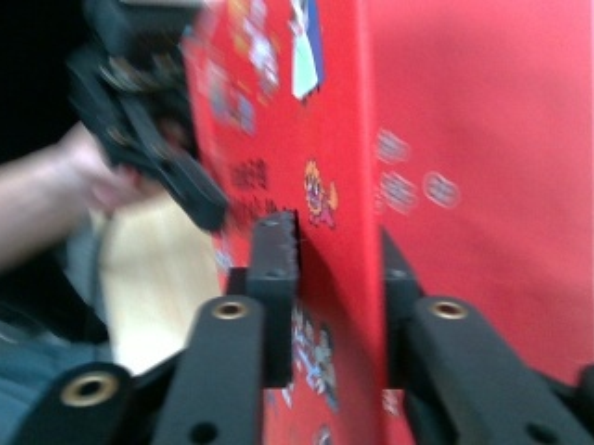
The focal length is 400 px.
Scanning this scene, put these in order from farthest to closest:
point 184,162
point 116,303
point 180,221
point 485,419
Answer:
1. point 180,221
2. point 116,303
3. point 184,162
4. point 485,419

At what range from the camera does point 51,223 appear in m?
0.348

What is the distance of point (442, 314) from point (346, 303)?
0.062ft

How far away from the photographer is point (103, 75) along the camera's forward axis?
20.8 centimetres

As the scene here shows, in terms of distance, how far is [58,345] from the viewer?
469mm

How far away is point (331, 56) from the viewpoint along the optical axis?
0.088 m

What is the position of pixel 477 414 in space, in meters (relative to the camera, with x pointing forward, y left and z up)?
(0.048, -0.021, -0.022)

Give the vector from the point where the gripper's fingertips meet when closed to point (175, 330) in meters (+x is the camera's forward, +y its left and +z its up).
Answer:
(0.289, 0.127, -0.103)

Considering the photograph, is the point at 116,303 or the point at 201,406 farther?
the point at 116,303

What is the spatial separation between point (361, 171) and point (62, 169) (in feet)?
1.005

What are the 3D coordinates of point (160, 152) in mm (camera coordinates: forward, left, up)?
(195, 67, 34)

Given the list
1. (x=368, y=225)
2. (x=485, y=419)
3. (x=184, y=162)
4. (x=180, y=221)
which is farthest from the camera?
(x=180, y=221)

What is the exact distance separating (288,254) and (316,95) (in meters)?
0.041

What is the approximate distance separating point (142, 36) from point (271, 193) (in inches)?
4.90

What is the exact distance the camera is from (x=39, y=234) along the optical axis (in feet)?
1.177

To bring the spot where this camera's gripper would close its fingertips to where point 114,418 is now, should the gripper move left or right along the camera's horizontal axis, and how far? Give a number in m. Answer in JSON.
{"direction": "left", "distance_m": 0.027}

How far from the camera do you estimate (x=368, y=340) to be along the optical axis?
0.073 meters

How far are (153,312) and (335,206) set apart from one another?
38.7 centimetres

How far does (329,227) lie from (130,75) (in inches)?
7.07

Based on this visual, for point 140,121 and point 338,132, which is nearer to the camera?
point 338,132

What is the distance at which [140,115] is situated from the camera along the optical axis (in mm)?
208

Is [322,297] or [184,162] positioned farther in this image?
[184,162]

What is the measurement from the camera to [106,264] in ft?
1.646

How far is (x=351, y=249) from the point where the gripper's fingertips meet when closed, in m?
0.037

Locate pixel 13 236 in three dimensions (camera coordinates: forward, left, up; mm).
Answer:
(359, 260, -13)

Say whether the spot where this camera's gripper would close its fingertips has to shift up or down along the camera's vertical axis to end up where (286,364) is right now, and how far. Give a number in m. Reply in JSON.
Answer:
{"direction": "down", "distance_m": 0.021}

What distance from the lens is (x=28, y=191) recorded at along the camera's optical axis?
0.329 m
